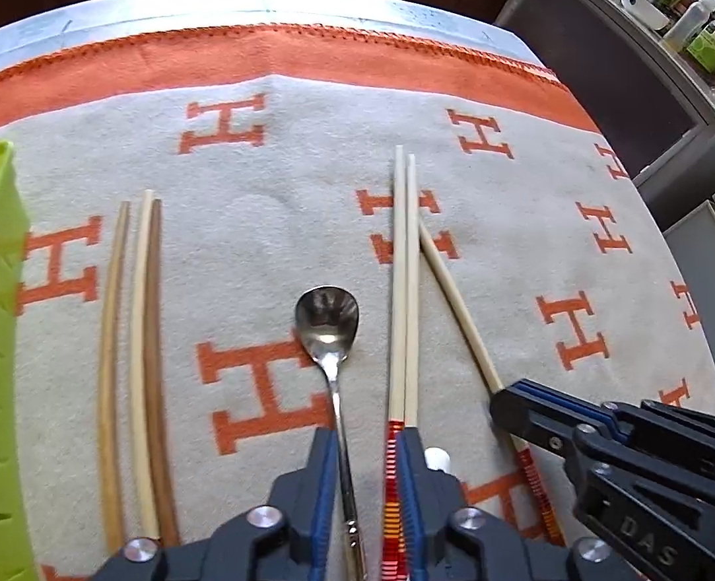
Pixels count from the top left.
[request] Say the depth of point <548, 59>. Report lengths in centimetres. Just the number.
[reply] 70.6
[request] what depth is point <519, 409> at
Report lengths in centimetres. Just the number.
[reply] 15.4
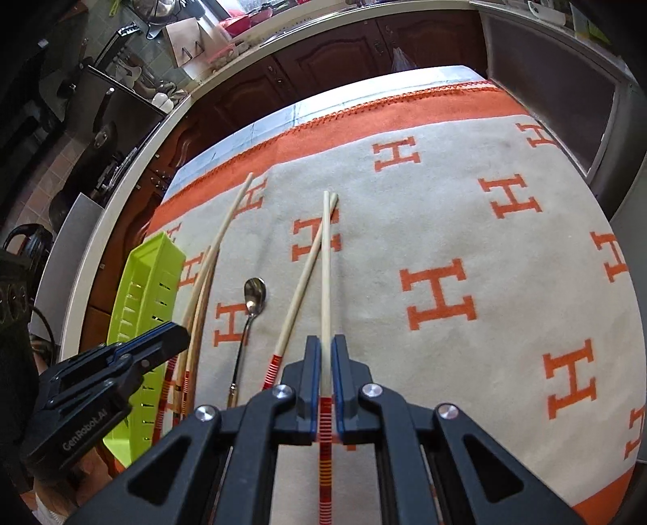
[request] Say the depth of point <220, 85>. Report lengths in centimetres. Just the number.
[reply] 62.9
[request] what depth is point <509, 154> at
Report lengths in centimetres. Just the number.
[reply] 16.3
